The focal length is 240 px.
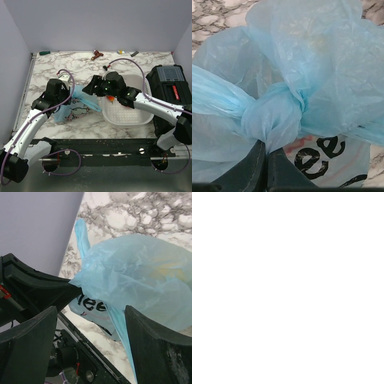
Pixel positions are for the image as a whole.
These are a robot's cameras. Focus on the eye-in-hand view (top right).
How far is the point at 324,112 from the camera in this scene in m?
0.133

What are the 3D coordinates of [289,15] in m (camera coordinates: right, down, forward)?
(0.001, -0.047, 0.143)

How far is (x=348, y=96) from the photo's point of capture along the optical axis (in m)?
0.132

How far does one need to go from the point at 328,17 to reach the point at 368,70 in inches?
1.56

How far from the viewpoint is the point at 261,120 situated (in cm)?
13.1

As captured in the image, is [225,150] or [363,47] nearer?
[363,47]

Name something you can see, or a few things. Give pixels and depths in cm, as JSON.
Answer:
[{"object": "knot", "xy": [274, 115], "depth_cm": 12.9}]

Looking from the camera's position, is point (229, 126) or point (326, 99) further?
point (229, 126)

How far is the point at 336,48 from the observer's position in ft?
0.436

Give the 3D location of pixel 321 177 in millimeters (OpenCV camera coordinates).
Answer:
(24, 57, 162)

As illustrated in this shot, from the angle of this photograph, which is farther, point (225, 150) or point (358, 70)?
point (225, 150)

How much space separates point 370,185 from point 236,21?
0.923 feet

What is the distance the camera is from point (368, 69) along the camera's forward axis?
134mm

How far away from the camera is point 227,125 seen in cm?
15.6

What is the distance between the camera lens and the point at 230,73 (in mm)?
169

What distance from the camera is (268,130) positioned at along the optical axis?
0.127 meters

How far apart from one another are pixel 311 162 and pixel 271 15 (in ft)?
0.320

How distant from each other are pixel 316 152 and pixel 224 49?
0.321ft
